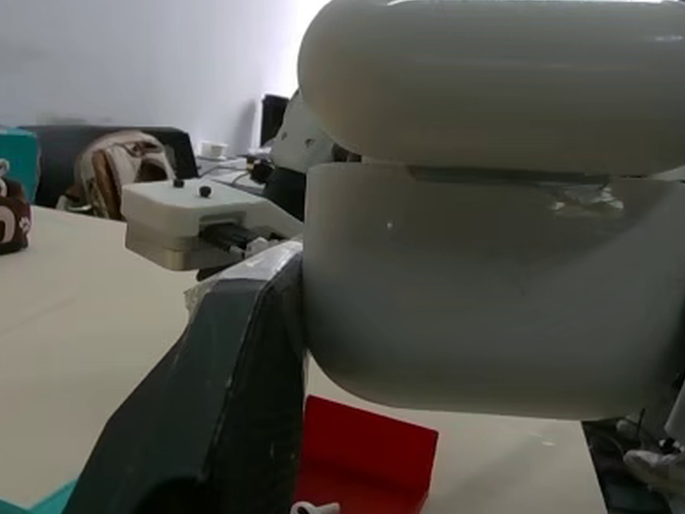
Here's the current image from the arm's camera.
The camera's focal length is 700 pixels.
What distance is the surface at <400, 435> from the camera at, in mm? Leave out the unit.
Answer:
354
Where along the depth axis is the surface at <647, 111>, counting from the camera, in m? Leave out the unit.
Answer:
0.072
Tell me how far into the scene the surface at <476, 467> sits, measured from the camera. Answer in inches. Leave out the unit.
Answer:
15.3
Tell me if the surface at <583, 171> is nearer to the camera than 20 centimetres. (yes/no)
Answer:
yes
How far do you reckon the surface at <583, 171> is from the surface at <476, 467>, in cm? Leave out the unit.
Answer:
33.7
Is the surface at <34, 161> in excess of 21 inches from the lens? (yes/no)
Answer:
yes
